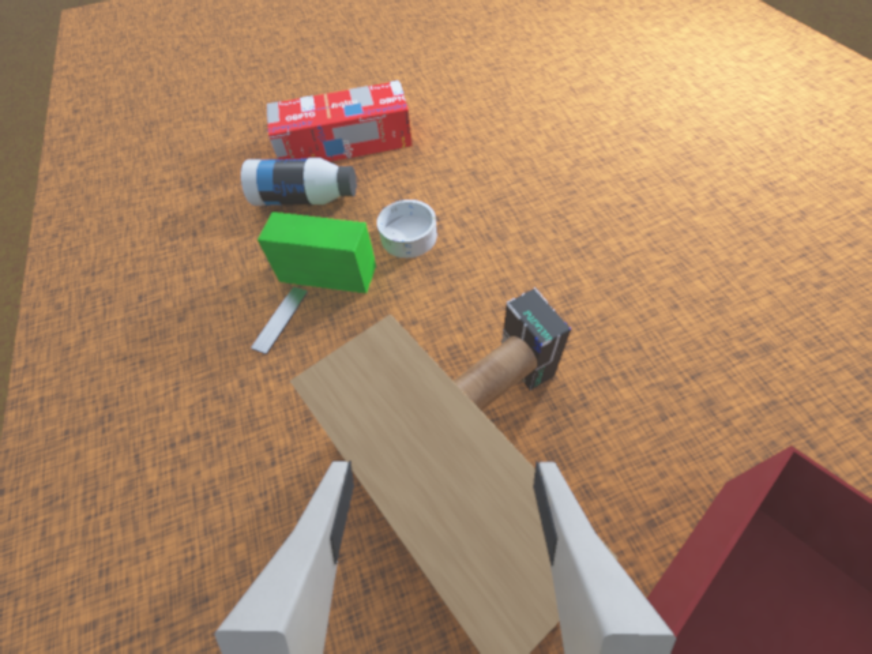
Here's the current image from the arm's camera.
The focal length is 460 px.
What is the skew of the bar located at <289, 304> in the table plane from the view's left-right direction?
69°
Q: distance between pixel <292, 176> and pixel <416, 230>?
133 mm
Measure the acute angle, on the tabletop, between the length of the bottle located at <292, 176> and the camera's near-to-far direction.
83°
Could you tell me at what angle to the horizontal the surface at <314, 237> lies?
0°
